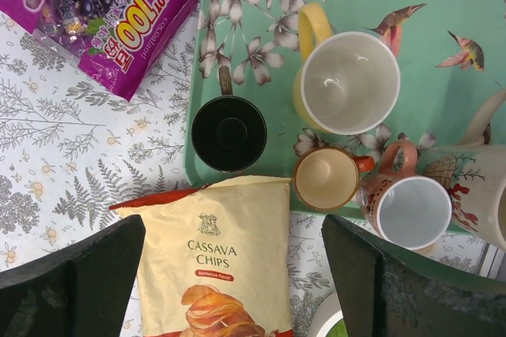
Query: If the image were flipped top to bottom before planning, on which side, right or left, would the mug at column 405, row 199 appear?
[a] left
[b] right
Result: b
Query: If grasping right here misses the mug, should the retry be further to the left or right in the camera view?
[a] right
[b] left
Result: a
